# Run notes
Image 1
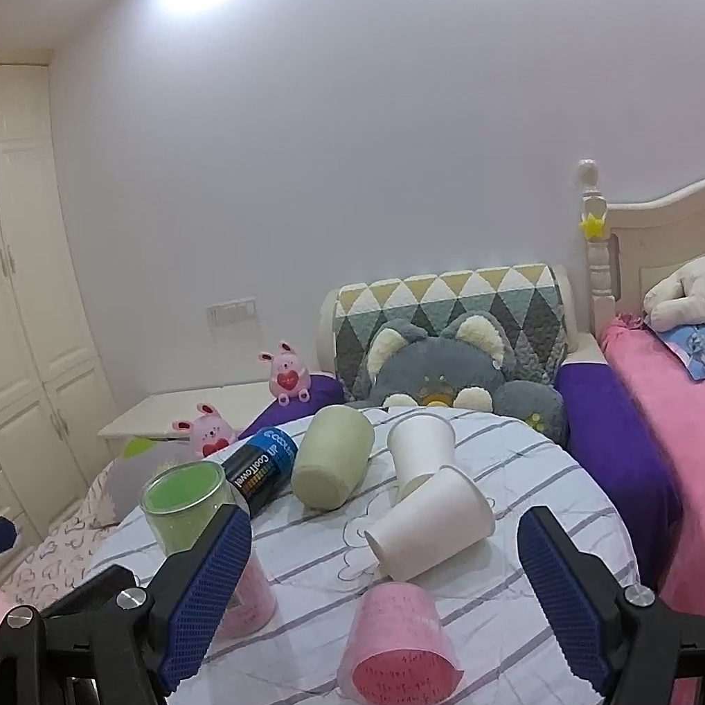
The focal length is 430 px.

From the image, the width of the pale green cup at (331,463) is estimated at three inches.
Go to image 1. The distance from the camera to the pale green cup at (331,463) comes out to sixteen inches.
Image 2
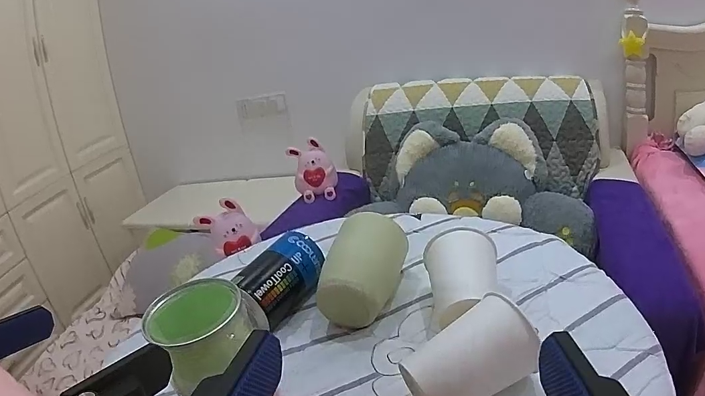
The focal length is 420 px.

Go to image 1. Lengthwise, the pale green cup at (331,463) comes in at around five inches.
